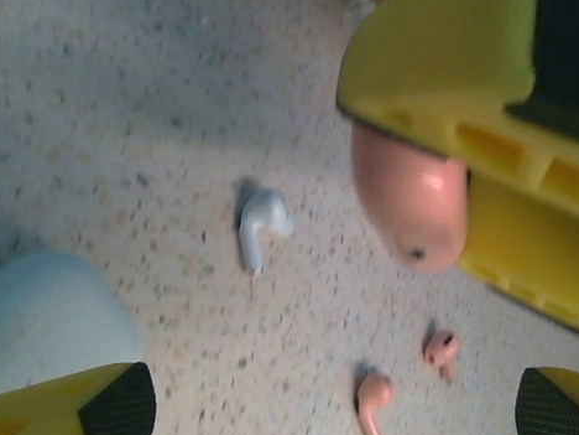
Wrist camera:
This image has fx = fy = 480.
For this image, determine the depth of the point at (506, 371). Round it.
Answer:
35 centimetres
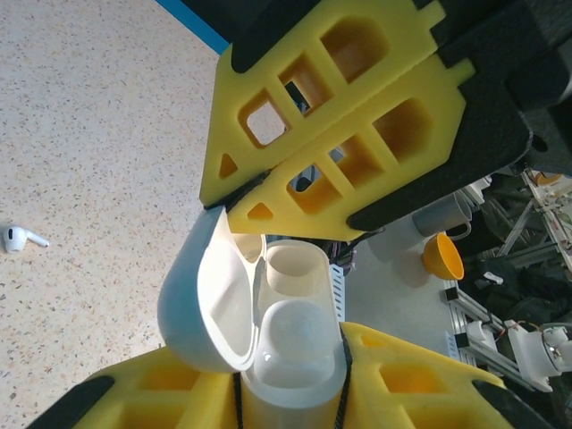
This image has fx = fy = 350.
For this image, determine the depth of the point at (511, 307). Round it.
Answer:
126 centimetres
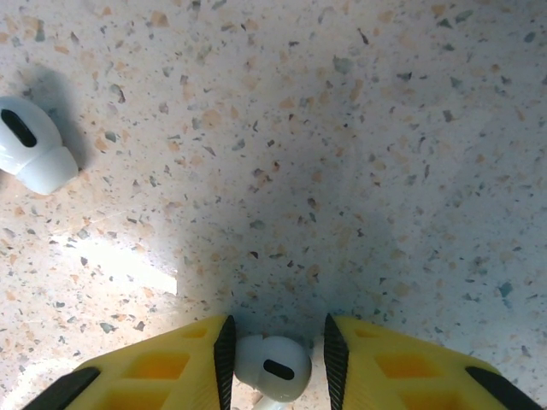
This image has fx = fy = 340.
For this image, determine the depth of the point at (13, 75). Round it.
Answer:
8 centimetres
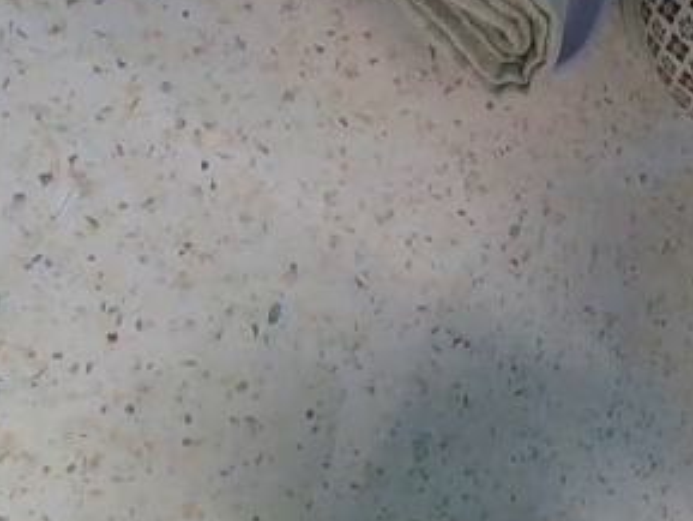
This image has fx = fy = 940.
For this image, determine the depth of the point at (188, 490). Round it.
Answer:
23 centimetres
